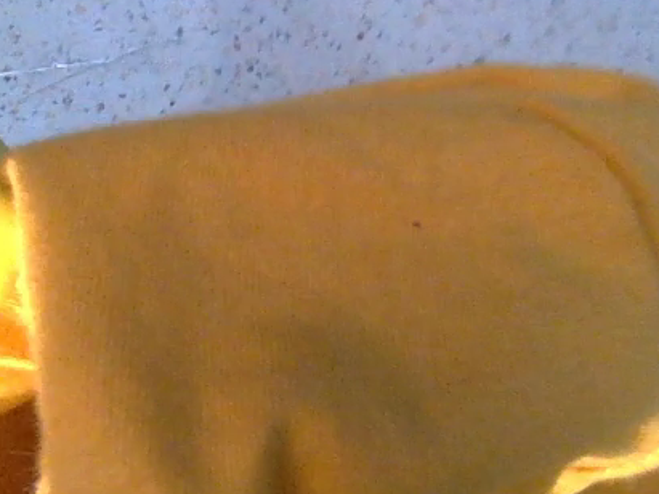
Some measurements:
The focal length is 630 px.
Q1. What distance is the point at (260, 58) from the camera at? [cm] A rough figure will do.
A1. Looks like 22 centimetres.

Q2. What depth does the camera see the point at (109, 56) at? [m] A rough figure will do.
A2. 0.23 metres or so.

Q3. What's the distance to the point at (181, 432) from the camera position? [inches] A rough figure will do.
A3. It's roughly 3 inches from the lens.

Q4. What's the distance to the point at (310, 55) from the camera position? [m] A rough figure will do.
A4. Approximately 0.22 metres.

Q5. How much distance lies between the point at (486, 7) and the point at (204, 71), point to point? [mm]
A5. Around 100 millimetres.

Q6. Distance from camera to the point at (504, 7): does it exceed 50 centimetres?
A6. No.

